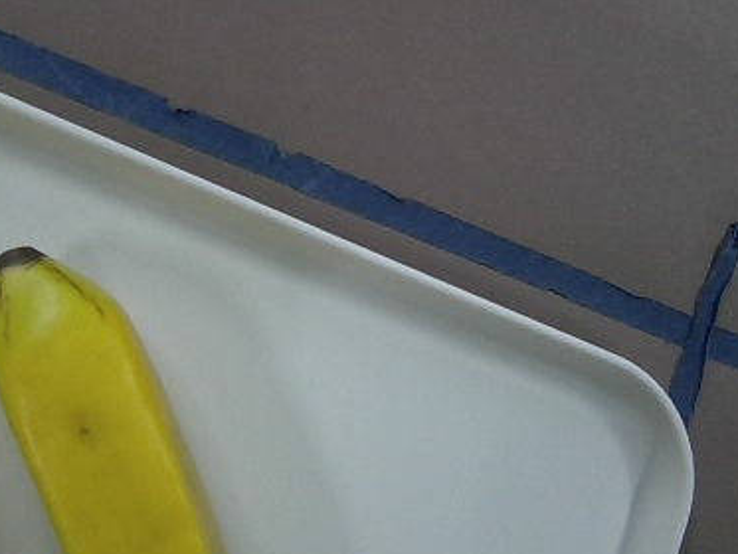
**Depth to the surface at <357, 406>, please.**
246 millimetres

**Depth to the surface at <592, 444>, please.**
259 millimetres

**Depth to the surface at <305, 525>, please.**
242 millimetres

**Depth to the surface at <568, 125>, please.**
268 millimetres

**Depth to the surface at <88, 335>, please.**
207 millimetres

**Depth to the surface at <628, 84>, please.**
273 millimetres

